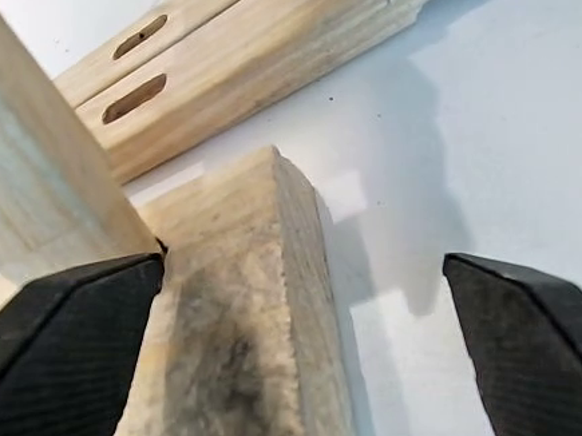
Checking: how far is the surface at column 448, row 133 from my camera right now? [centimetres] 12.9
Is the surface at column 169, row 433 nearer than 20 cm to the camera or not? Yes.
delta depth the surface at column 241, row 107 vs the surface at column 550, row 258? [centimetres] 6.3
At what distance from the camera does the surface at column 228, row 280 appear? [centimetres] 9.8
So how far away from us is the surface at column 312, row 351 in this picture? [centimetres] 8.8
